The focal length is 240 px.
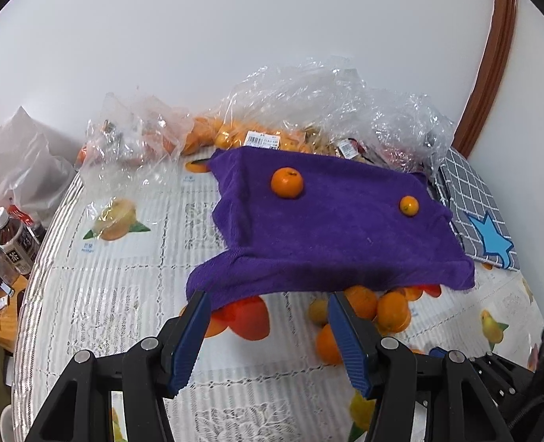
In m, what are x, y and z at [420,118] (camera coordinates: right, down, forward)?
(0.280, -0.198, 0.368)

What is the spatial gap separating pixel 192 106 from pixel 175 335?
45.8 centimetres

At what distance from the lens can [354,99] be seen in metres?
0.41

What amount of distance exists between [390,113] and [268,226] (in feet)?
1.13

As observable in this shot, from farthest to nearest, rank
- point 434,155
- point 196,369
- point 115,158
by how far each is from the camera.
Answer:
point 434,155 > point 115,158 > point 196,369

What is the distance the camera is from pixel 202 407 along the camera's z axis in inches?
5.62

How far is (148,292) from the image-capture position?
0.20 metres

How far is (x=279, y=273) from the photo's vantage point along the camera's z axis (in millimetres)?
219

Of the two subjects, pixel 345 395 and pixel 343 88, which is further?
pixel 343 88

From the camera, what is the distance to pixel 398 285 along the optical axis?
0.835ft

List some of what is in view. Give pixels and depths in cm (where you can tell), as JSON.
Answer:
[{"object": "small orange", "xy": [409, 206], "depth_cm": 34.5}, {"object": "blue star", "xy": [493, 241]}, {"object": "purple towel", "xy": [332, 225], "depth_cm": 30.9}, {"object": "bottle", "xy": [17, 243]}, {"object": "table", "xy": [115, 314], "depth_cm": 18.0}]

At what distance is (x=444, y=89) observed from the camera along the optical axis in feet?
1.56

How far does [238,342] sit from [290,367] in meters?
0.05

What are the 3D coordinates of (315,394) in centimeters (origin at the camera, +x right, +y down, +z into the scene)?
(3.7, 14.6, 16.5)

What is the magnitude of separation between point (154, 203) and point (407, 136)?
46.0 cm

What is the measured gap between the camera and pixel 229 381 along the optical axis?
0.16 meters

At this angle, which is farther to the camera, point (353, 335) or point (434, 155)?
point (434, 155)

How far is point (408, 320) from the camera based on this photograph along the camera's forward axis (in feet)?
0.67
